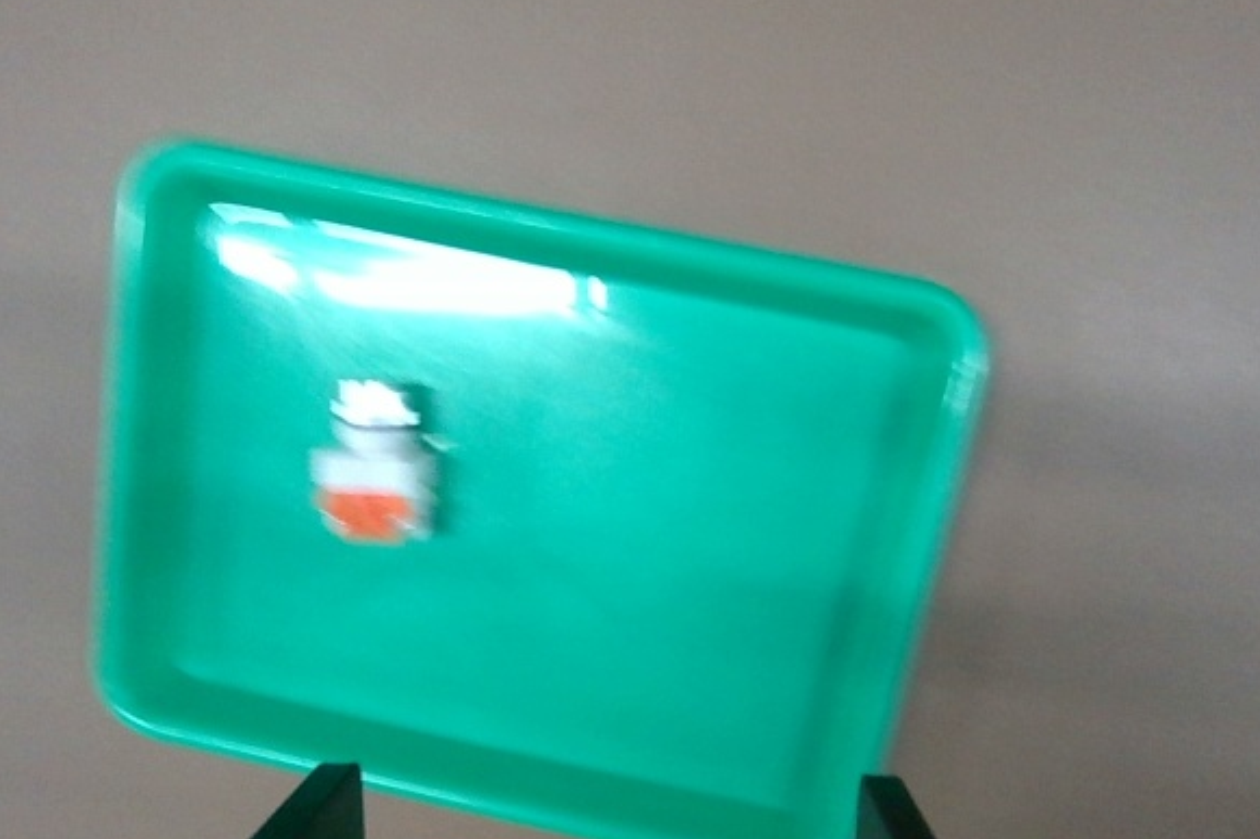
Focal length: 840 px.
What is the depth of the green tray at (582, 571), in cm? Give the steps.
True span: about 33.4 cm
Edge pixels: (110, 432), (926, 595)
Span in pixels = sqrt((926 - 110)^2 + (595 - 432)^2) = 832 px
Distance = focal length * true span / span in pixels = 840 * 33.4 / 832 = 33.7 cm
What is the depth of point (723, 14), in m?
0.312
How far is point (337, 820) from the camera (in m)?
0.139
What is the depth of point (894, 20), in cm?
30.8
